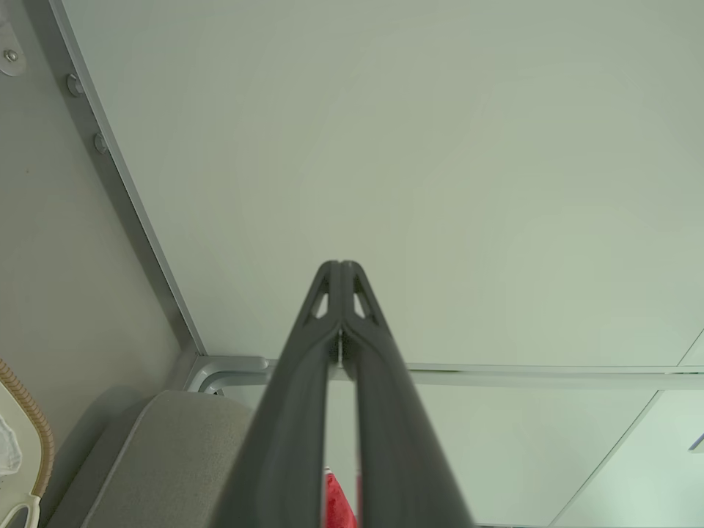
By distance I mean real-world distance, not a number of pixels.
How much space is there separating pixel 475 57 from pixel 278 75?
0.887 feet

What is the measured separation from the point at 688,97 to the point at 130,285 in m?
0.986

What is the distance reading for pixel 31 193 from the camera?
49.5 centimetres

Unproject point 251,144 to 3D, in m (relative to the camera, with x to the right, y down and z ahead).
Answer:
(-0.160, -0.195, 0.562)

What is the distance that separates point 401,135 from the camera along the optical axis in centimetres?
54.0

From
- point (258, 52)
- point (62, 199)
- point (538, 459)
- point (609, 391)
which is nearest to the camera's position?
point (258, 52)

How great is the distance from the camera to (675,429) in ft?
3.059

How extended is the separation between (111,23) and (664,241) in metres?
0.928

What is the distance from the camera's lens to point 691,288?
67.4 cm

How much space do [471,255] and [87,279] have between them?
2.292 feet

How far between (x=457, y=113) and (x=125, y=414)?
74.4 centimetres

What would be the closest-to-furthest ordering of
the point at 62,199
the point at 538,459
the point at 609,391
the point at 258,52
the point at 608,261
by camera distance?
the point at 258,52 < the point at 62,199 < the point at 608,261 < the point at 609,391 < the point at 538,459

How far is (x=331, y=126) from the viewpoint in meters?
0.540

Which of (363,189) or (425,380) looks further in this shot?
(425,380)

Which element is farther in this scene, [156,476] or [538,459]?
[538,459]

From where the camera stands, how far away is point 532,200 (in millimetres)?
585

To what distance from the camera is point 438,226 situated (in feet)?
2.079

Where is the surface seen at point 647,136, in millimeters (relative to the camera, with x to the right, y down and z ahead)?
(418, -180, 505)

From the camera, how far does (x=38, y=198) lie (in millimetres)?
507

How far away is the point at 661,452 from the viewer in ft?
3.295

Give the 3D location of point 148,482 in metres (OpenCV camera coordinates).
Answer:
(-0.300, 0.325, 0.509)

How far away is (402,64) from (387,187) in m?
0.187

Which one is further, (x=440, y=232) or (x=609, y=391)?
(x=609, y=391)
